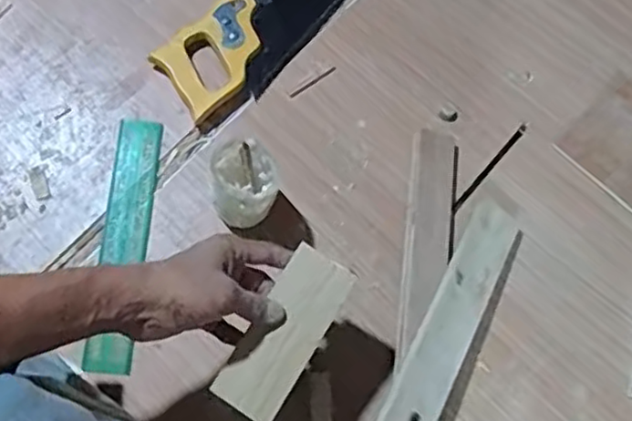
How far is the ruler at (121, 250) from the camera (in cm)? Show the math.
Edges: (139, 119), (105, 374)
Real span ≈ 26.1 cm
Span in pixels = √((139 − 105)² + (374 − 119)²) = 257 px
Focal length ≈ 660 px
Distance from the camera = focal length × real span ÷ span in pixels = 660 × 26.1 ÷ 257 = 67.0 cm
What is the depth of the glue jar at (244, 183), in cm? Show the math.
Edges: (245, 139), (245, 229)
Real span ≈ 8.7 cm
Span in pixels = 229 − 139 = 90 px
Distance from the camera = focal length × real span ÷ span in pixels = 660 × 8.7 ÷ 90 = 63.8 cm
